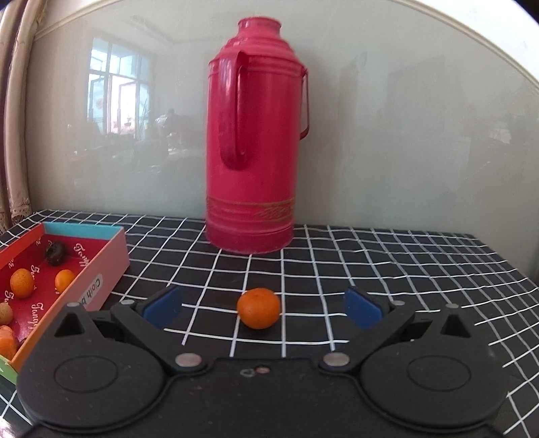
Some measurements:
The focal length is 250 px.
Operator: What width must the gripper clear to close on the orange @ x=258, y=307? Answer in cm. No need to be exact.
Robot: 4 cm.
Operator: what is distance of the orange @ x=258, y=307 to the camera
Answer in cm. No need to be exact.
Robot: 22 cm.
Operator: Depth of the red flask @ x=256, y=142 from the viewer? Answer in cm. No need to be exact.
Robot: 31 cm.
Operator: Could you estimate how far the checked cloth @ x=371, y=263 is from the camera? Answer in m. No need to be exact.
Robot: 0.36 m.
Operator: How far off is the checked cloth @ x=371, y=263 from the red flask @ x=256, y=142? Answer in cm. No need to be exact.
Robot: 24 cm.
